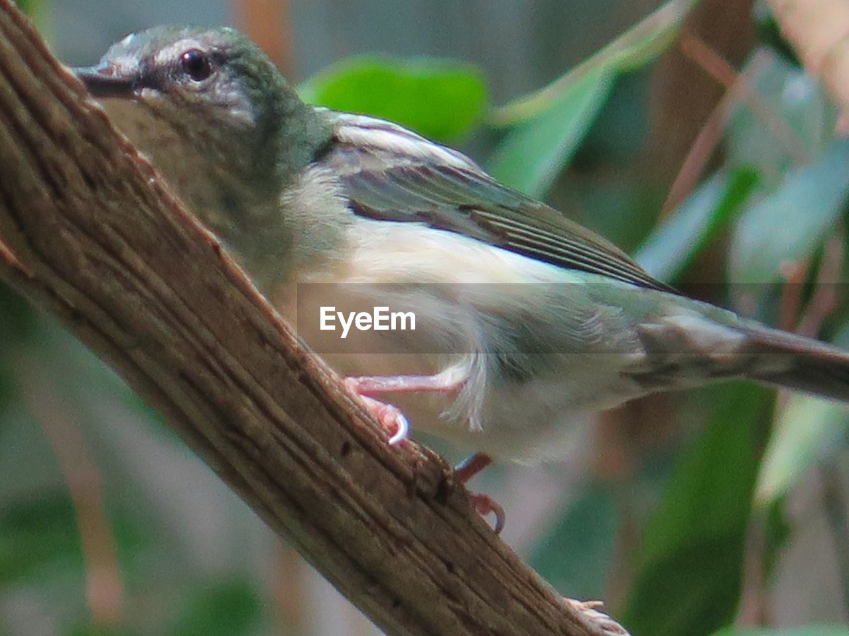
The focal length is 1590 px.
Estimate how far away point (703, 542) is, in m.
0.305
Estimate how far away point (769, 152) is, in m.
0.330
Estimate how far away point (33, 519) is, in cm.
42.4
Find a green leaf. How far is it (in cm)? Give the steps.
Position in the image: (405, 91)
Edges: (303, 83), (487, 102)
Size in pixels = sqrt((487 - 303)**2 + (102 - 83)**2) = 185 px
Real size ~ 3.8 cm
Depth = focal length * real size / size in pixels = 1590 * 3.8 / 185 = 32.7 cm
